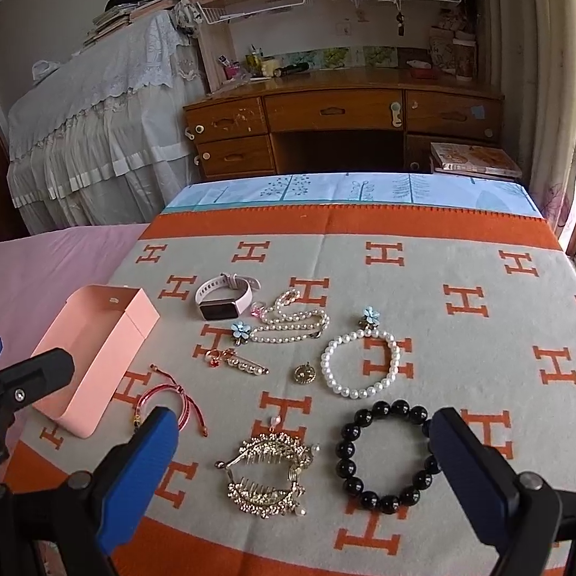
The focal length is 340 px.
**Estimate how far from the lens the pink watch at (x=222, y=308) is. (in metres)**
0.350 m

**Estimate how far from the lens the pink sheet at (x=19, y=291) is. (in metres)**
0.752 m

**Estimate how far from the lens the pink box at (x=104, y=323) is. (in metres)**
0.385 m

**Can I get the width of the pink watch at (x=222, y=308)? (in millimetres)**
74 mm

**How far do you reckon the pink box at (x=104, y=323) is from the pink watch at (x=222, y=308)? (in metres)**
0.181 m

